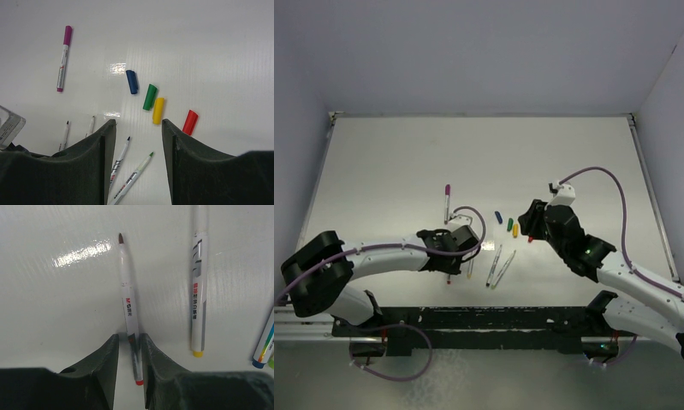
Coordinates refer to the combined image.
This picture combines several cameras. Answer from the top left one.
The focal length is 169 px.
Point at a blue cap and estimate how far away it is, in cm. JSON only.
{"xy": [132, 82], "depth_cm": 27.9}
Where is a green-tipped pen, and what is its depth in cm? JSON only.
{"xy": [134, 172], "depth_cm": 26.1}
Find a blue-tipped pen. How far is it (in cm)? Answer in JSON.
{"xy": [121, 160], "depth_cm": 27.4}
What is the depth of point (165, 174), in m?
0.249
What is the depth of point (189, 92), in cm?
25.0
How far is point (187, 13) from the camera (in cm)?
26.5
